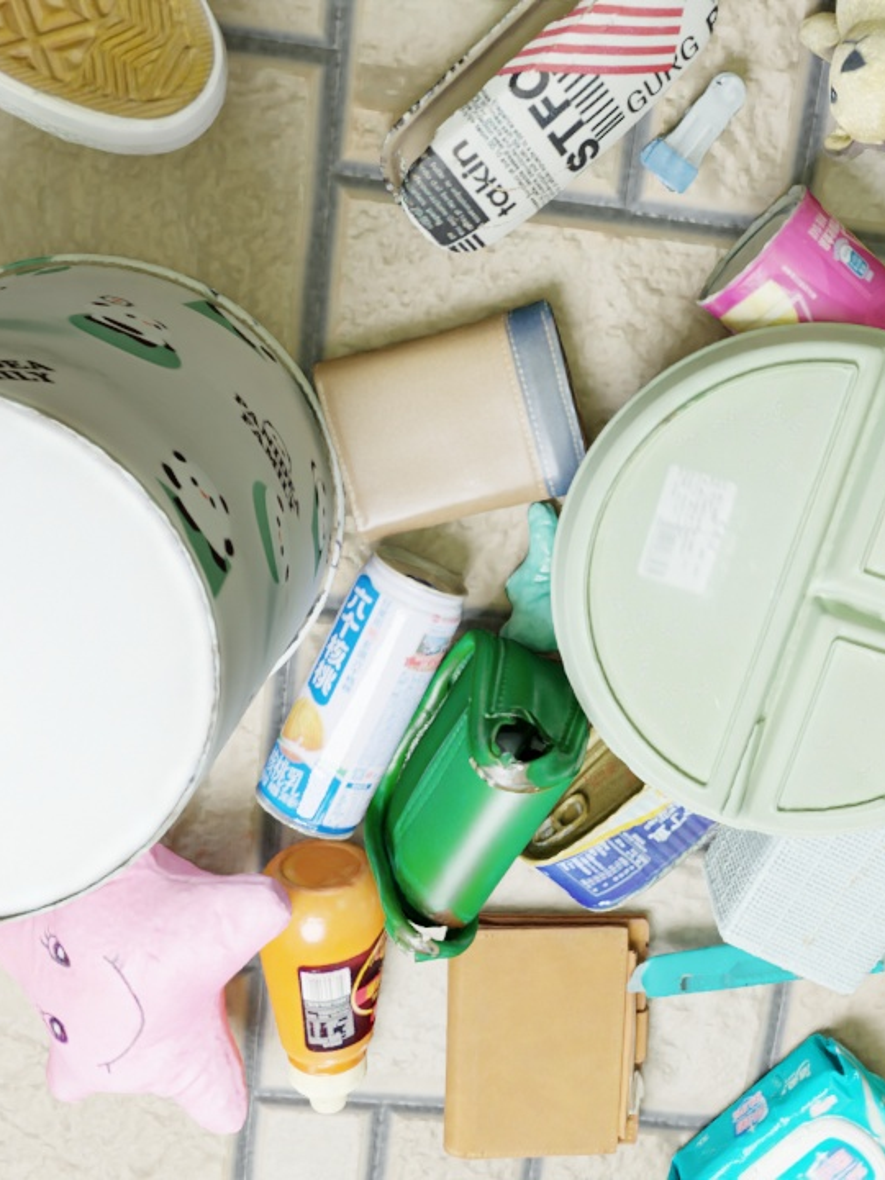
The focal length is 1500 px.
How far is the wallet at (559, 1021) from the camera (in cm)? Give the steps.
Edge pixels: (546, 914), (546, 1156)
Real size ≈ 12.7 cm
Size in the image = 1156 - 914 = 242 px
Distance = focal length · real size / size in the image = 1500 · 12.7 / 242 = 78.7 cm
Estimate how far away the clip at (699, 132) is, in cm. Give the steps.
Edge pixels: (744, 83), (652, 175)
Real size ≈ 5.8 cm
Size in the image = √((744 - 652)² + (175 - 83)²) = 130 px
Distance = focal length · real size / size in the image = 1500 · 5.8 / 130 = 66.9 cm
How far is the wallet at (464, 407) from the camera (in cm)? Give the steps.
Edge pixels: (336, 454), (572, 392)
Real size ≈ 11.3 cm
Size in the image = √((572 - 336)² + (454 - 392)²) = 244 px
Distance = focal length · real size / size in the image = 1500 · 11.3 / 244 = 69.5 cm
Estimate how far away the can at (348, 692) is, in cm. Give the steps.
Edge pixels: (426, 560), (292, 829)
Real size ≈ 14.3 cm
Size in the image = √((426 - 292)² + (829 - 560)²) = 301 px
Distance = focal length · real size / size in the image = 1500 · 14.3 / 301 = 71.3 cm
